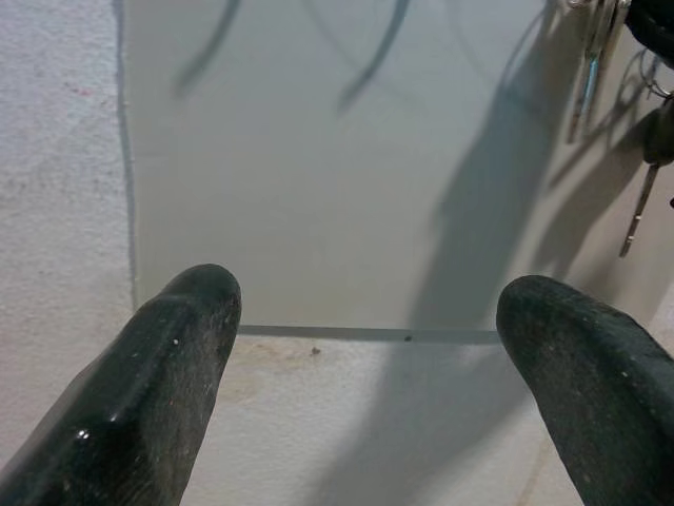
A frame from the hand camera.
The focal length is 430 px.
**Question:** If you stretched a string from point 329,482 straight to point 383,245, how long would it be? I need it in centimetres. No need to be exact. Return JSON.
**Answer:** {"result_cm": 17}

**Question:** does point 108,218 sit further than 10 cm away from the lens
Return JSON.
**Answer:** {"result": true}

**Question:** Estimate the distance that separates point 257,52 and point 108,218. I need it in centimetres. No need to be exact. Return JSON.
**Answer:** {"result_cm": 10}

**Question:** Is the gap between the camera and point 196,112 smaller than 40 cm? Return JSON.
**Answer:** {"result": true}

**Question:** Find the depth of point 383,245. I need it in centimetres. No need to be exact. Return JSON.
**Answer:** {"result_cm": 21}

